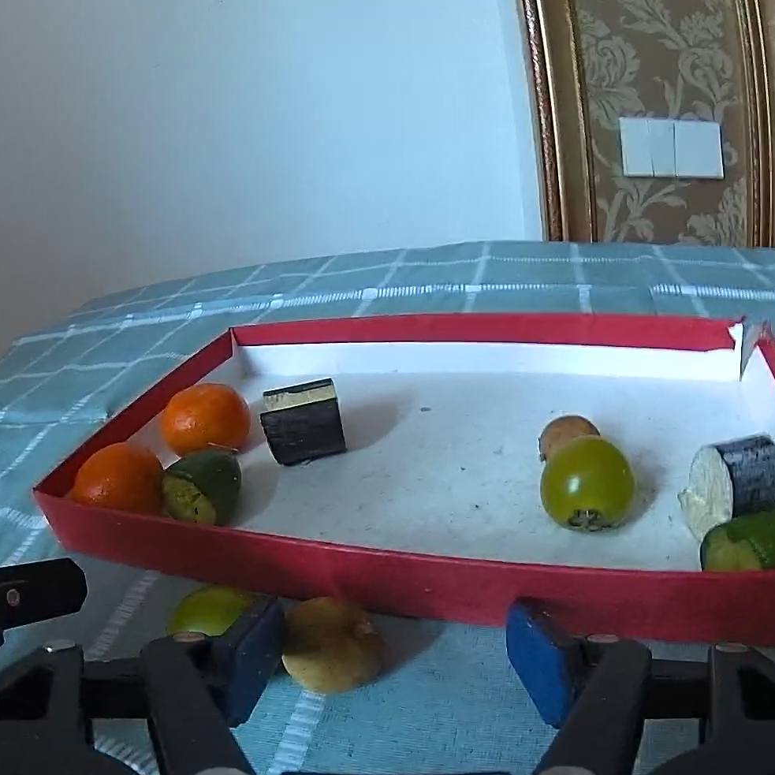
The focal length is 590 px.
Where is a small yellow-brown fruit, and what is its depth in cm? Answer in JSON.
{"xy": [333, 650], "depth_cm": 16.0}
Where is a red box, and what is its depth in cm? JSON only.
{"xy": [661, 378], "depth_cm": 29.0}
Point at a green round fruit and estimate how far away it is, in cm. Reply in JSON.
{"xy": [214, 606], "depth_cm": 16.4}
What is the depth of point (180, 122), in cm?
74.5
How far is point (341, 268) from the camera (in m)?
0.601
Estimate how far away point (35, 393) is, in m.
0.436
